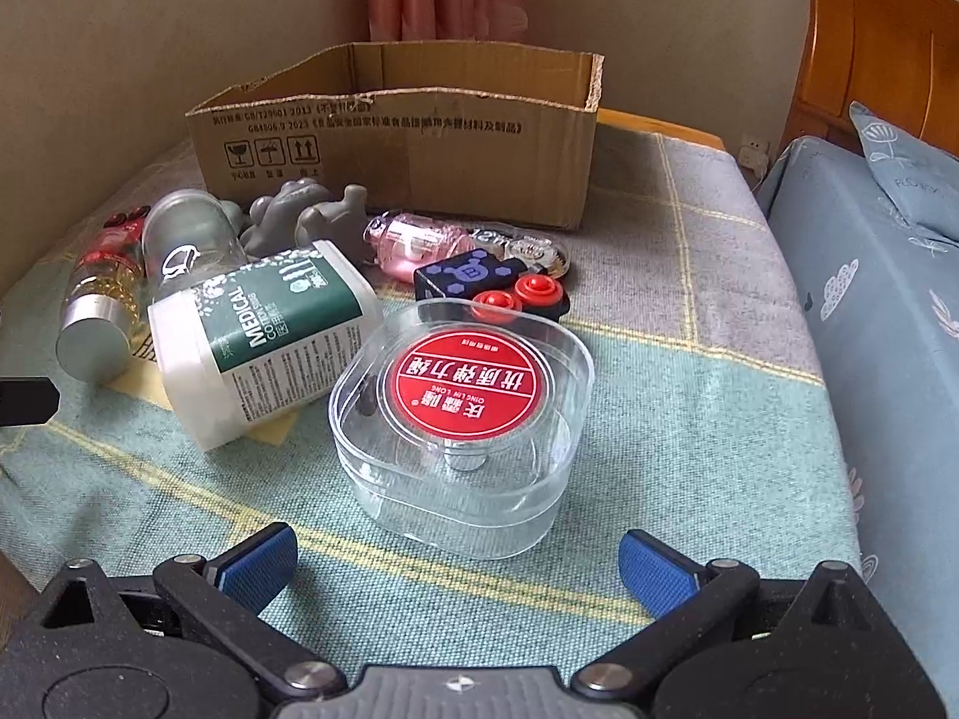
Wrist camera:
Someone meant to say 'the left one' of the green label at pixel (254, 310) and the round red label at pixel (460, 382), as the camera sees them, but said 'the right one' by mistake. Which did they intend, the round red label at pixel (460, 382) or the green label at pixel (254, 310)?
The green label

To set a sponge in the opposite half of the image from the green label at pixel (254, 310), should the robot put it in the right or left half?
Right

